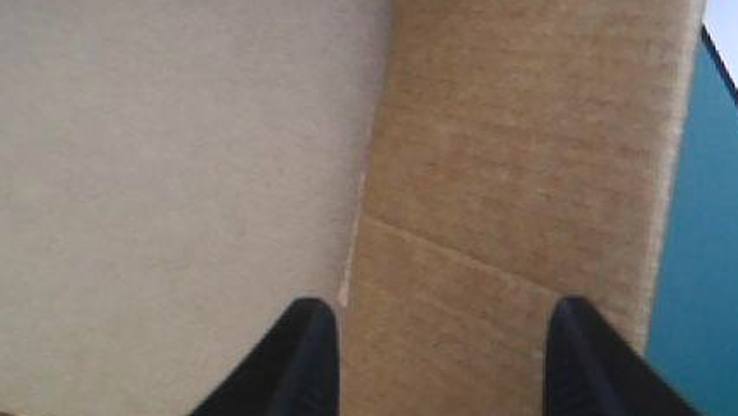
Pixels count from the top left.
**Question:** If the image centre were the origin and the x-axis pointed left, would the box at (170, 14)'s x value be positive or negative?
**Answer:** Positive

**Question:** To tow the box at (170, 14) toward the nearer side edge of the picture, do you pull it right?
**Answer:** No

